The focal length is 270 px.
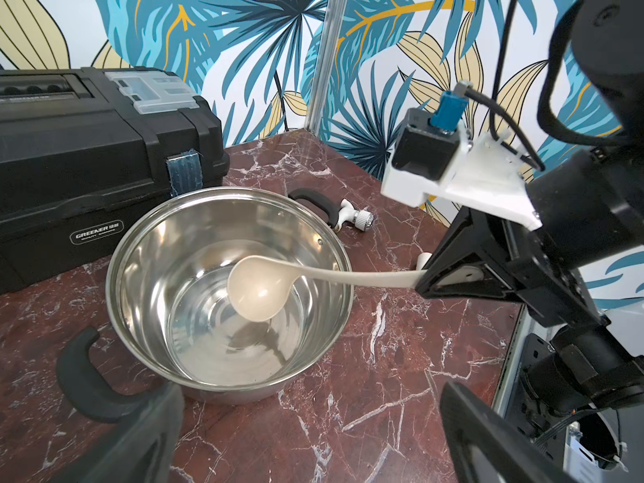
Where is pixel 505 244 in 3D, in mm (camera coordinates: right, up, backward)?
(114, -2, -174)

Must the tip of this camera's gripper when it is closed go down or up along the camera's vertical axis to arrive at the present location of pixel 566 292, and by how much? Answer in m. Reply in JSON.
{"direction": "up", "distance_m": 0.024}

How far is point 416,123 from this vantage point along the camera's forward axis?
15.7cm

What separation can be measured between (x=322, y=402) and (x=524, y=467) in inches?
12.42

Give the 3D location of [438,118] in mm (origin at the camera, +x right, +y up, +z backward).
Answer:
(65, 65, -155)

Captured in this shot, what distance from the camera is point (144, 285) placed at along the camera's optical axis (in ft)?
1.009

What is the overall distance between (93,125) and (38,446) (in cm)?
31.5

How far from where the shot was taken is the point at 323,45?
75.7cm

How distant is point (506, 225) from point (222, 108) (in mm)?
653

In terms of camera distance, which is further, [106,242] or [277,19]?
[277,19]

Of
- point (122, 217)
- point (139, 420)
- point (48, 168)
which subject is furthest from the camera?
point (122, 217)

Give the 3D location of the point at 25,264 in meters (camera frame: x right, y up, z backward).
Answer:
(-0.361, -0.026, -0.311)

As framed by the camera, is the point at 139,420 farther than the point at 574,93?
No

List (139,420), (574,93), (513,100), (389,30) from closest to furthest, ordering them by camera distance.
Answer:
(139,420), (574,93), (513,100), (389,30)

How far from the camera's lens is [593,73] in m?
0.104

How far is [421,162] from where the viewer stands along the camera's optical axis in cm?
16.3

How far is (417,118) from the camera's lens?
6.34 inches

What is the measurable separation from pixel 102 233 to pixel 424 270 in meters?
0.410

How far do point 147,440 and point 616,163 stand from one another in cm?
22.8

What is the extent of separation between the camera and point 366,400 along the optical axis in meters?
0.357

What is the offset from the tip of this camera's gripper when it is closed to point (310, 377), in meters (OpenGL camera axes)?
(-0.011, -0.118, -0.262)

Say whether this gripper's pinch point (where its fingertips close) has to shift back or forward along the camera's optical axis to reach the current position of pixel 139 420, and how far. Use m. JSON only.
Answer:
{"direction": "back", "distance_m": 0.022}

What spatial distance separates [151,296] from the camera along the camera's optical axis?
320mm

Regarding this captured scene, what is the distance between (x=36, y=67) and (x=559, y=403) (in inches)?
34.23

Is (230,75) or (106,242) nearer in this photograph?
(106,242)

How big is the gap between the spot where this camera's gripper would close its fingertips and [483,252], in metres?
0.144

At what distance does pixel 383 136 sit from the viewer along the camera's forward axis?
770 mm
